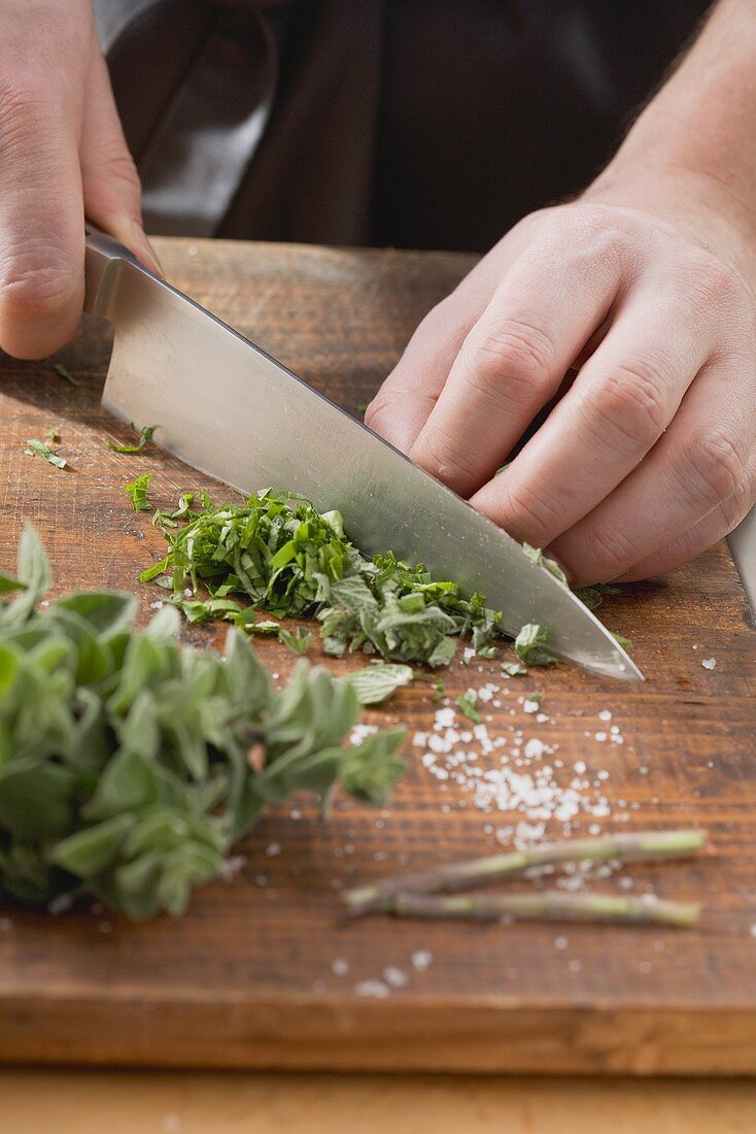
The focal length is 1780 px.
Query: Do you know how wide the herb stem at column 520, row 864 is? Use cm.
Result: roughly 0.5 centimeters
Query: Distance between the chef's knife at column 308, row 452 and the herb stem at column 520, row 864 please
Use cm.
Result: The distance is about 16.5 centimeters.
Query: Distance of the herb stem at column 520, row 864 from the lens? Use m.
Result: Somewhere near 0.441 meters.
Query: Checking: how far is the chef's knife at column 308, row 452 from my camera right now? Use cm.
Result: Close to 55.1 centimeters.
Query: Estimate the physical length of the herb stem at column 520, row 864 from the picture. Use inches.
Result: 3.6 inches or so.
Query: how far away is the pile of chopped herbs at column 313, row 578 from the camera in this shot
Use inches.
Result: Roughly 20.3 inches.
